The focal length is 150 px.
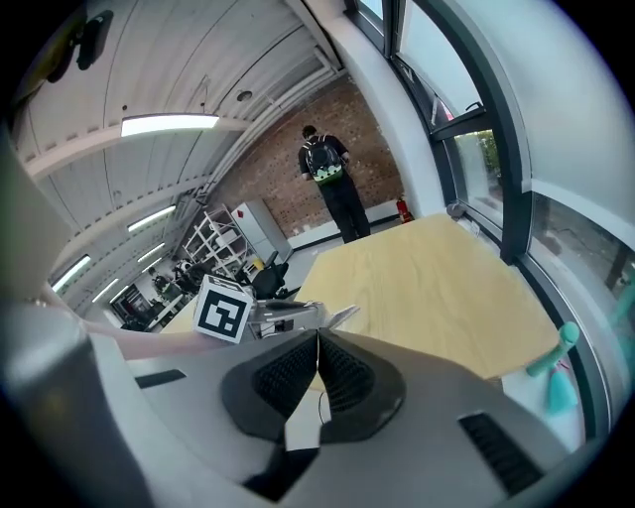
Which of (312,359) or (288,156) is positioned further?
(288,156)

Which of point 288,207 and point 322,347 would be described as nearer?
point 322,347

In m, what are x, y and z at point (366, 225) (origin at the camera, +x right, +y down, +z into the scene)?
(0.578, -0.331, 1.723)

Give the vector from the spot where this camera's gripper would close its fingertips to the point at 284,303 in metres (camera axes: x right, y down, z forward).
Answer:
(-0.055, 0.038, 0.156)

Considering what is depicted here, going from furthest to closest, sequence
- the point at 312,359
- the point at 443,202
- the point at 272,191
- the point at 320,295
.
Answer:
the point at 272,191 > the point at 443,202 > the point at 320,295 > the point at 312,359

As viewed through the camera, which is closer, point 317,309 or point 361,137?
point 317,309

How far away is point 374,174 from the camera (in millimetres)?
2232

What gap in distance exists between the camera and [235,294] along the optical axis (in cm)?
17.2

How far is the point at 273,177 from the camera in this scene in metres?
2.69

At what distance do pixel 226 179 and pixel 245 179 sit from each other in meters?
0.54

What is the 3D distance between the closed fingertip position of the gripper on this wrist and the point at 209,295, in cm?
13.7

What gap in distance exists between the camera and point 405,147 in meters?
1.11

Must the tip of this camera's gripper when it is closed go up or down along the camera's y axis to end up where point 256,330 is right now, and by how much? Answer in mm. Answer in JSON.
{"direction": "down", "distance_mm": 59}

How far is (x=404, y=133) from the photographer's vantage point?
104.7 cm

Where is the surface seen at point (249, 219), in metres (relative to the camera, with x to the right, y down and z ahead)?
(-1.339, -0.657, 2.735)

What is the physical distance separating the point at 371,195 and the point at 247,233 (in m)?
2.51

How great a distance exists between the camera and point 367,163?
7.153 feet

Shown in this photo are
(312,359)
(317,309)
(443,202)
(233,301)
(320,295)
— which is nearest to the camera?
(312,359)

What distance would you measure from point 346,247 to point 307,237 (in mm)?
2456

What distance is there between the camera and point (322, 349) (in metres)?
0.10

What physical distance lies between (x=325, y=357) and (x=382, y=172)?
2.72m

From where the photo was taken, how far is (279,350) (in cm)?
7.2

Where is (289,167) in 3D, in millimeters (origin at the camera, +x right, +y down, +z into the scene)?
(-539, -1605, 2535)

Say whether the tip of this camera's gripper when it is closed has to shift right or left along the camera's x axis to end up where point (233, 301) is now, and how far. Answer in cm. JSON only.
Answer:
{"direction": "left", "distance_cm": 10.0}

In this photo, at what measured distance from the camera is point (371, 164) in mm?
2168

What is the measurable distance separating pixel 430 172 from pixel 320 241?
2296 mm

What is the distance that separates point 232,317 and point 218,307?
2.1 cm
